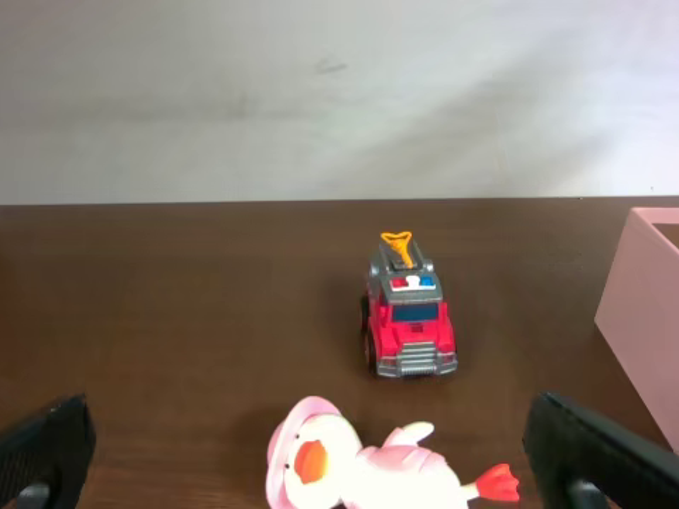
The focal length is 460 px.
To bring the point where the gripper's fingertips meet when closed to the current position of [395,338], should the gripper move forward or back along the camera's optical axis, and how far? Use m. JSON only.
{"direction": "forward", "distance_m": 0.229}

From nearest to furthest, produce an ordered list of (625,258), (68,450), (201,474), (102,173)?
(68,450), (201,474), (625,258), (102,173)

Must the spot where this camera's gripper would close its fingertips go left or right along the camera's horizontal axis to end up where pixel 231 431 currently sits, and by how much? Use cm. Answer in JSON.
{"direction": "left", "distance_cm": 6.6}

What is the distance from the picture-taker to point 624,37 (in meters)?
0.524

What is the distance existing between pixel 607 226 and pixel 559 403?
527 mm

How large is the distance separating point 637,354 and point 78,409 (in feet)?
1.133

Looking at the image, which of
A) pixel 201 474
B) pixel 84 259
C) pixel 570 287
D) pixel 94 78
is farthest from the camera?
pixel 94 78

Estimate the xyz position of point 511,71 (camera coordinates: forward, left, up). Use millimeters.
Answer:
(545, -199, 213)

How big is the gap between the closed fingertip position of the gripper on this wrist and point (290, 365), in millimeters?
267

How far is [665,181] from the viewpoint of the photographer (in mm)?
602

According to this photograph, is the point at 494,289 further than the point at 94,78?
No

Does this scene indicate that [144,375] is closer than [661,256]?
No

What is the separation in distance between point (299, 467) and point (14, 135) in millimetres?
636

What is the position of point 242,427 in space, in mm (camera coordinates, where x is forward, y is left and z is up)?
(303, 65, -116)

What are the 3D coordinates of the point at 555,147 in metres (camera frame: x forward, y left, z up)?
(0.587, -0.268, 0.133)

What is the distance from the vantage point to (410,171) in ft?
2.000

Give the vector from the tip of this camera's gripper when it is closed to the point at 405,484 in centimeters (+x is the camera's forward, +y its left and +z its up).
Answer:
(13.2, -3.9, -7.9)

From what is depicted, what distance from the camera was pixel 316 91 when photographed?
0.565 meters

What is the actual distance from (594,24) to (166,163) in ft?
1.784

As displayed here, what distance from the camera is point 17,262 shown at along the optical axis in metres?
0.507

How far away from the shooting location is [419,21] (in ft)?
1.716

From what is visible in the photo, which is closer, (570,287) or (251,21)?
(570,287)

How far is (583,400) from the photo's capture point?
1.045ft

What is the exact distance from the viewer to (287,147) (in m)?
0.601

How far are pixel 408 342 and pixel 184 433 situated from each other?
0.162m

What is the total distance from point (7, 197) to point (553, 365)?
744mm

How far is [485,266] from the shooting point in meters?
0.473
